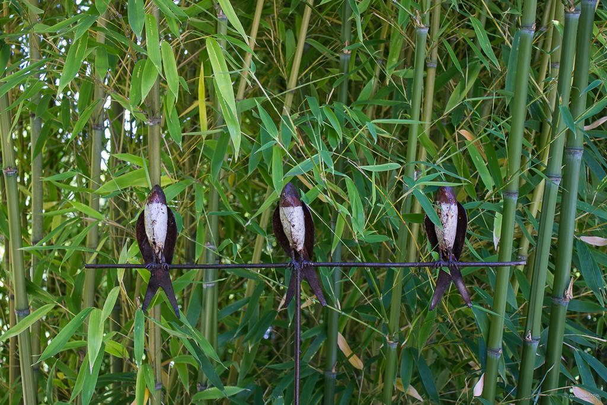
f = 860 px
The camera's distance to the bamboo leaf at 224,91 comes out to 1.16 m.
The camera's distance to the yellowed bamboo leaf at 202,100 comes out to 1.38 m.
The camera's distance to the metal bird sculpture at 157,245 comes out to 1.03 m.
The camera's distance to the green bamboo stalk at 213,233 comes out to 1.47 m.
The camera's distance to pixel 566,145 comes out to 1.37 m.
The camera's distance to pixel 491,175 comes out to 1.43 m.
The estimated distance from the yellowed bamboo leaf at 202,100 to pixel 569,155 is 0.59 m.
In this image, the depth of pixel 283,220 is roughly 1.00 m.
